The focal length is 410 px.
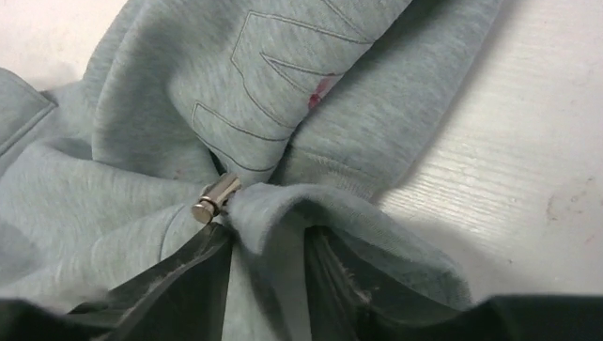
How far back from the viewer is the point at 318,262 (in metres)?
0.12

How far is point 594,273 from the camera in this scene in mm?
178

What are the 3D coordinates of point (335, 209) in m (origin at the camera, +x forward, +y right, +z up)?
(0.135, 0.011, -0.013)

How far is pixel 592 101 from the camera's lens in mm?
187

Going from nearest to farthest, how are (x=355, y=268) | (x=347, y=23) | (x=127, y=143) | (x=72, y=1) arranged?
(x=355, y=268) → (x=347, y=23) → (x=127, y=143) → (x=72, y=1)

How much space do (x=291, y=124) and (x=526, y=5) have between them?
0.417 ft

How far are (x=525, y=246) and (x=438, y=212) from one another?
1.60 inches

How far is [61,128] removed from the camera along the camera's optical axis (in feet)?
1.08

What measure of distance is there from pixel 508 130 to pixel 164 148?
18.6 cm

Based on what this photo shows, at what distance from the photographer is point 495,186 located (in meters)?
0.20

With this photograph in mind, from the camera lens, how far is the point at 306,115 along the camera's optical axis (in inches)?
7.83

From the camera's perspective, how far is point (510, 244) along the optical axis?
0.635ft

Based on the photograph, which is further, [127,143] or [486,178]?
[127,143]

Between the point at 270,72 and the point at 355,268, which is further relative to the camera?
the point at 270,72

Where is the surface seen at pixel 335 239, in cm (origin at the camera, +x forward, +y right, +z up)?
(12.5, 1.0, -2.1)

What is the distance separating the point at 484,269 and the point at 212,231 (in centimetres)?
13.5

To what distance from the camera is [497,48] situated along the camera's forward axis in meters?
0.21

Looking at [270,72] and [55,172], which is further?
[55,172]

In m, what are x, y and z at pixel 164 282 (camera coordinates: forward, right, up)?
(0.086, -0.030, -0.024)

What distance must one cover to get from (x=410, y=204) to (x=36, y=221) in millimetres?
250

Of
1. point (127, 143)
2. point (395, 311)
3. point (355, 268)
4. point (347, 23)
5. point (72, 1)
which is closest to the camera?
point (395, 311)

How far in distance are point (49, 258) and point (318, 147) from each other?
200 millimetres

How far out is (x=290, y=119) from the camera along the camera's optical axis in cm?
19.3
